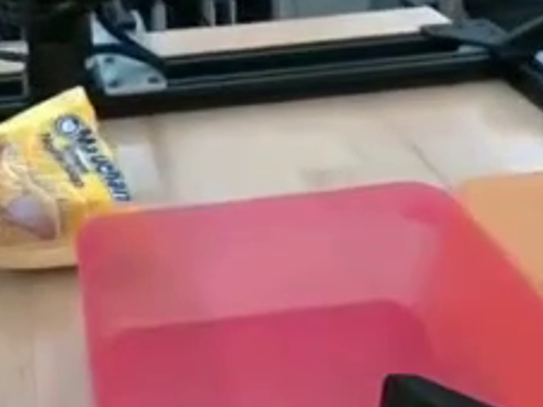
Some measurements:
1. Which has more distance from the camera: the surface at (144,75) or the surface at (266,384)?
the surface at (144,75)
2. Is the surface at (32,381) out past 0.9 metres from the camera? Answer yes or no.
no
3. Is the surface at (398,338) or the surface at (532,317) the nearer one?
the surface at (532,317)
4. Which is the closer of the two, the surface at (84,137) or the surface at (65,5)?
the surface at (84,137)
